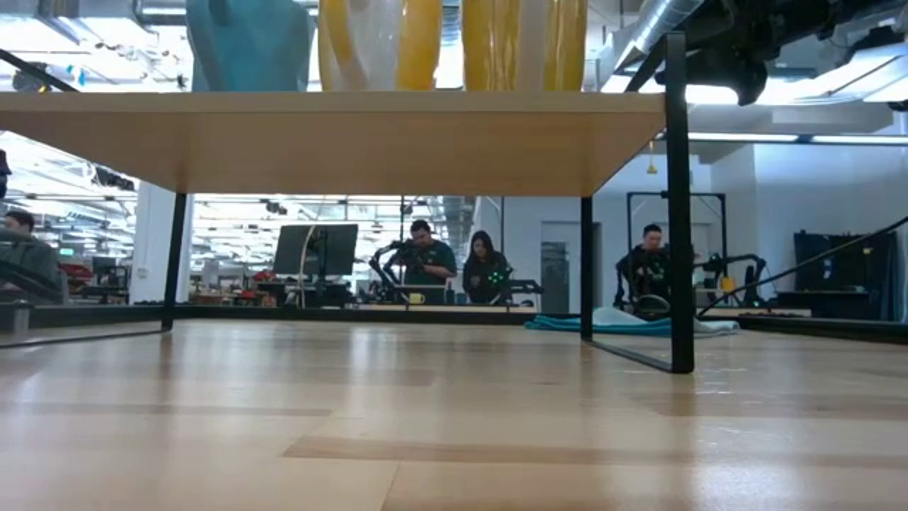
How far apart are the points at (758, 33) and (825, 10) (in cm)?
6.0
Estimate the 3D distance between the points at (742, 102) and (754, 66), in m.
0.04
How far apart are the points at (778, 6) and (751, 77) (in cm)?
10.9
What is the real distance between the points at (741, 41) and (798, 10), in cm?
5.4
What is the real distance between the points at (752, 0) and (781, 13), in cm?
6.0
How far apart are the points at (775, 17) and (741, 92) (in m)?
0.09
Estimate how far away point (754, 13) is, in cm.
38.0
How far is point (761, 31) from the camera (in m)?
0.45
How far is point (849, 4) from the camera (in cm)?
39.1
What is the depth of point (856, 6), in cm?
39.2
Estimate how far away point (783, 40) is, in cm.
42.0
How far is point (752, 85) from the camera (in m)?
0.47
